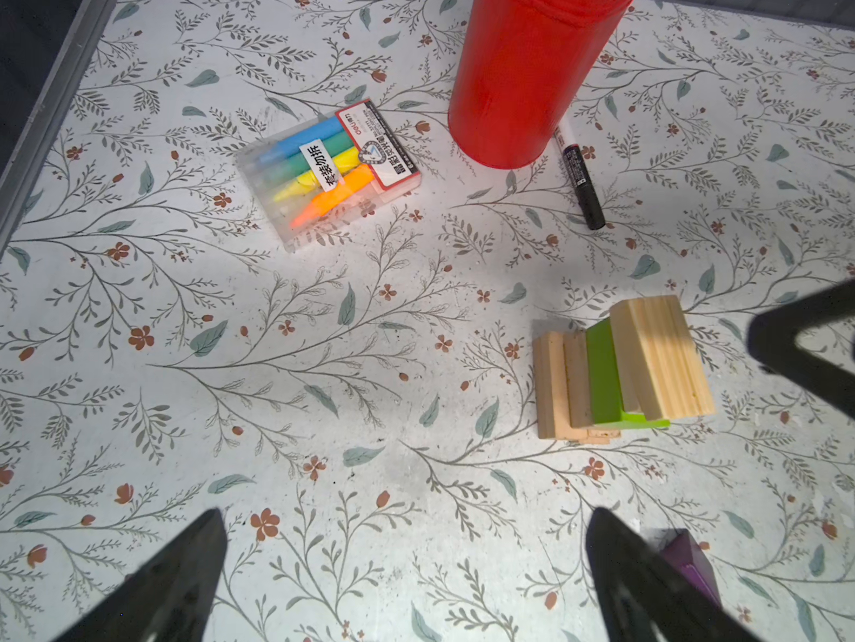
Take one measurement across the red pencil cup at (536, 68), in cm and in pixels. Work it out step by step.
Real span ≈ 9.8 cm
Endpoints: (468, 28), (576, 92)
Span in pixels = √((576 − 468)² + (92 − 28)²) = 126 px
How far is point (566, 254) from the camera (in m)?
0.339
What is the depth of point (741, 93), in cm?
42.0
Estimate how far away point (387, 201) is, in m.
0.338
